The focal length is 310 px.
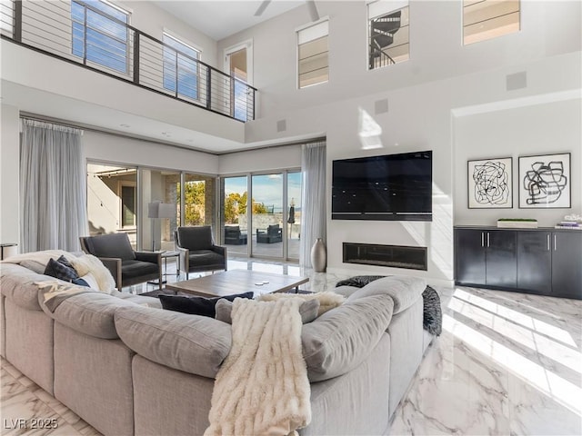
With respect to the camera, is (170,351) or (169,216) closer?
(170,351)

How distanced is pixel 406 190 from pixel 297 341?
14.6ft

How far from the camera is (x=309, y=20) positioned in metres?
6.43

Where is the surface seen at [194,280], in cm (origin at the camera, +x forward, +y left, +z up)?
(375, 118, -76)

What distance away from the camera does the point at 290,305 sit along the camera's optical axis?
1283 millimetres

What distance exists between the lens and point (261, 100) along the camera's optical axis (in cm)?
720

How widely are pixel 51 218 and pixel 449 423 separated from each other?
5788 millimetres

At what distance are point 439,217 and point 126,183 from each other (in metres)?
5.90

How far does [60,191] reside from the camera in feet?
16.6

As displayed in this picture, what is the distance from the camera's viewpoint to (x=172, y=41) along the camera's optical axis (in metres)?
6.88

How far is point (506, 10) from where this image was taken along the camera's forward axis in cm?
465

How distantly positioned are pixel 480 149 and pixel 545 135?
2.65 ft

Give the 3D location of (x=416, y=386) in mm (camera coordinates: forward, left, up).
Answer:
(2100, -852, -1149)

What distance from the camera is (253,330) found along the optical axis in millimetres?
1161

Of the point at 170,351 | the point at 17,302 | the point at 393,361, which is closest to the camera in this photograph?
the point at 170,351

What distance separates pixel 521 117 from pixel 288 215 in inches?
181

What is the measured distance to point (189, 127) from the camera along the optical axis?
558 centimetres

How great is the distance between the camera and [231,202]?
8.16 m

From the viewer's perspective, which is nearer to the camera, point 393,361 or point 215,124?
point 393,361

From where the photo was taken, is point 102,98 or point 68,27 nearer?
point 102,98

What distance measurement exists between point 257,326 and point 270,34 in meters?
7.40

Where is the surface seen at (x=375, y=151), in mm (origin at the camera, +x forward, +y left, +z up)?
(5367, -1465, 1164)

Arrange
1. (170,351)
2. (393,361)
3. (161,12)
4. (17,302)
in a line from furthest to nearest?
(161,12) > (17,302) > (393,361) > (170,351)
